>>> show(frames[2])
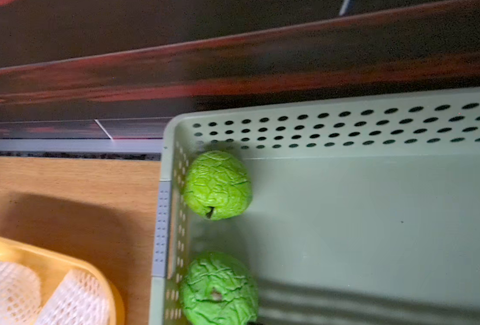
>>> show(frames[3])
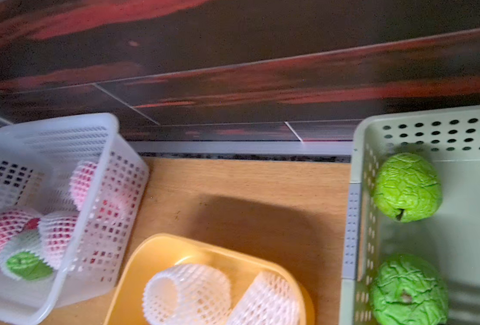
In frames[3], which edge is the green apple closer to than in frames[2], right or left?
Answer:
right
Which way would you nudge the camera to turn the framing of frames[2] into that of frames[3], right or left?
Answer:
left
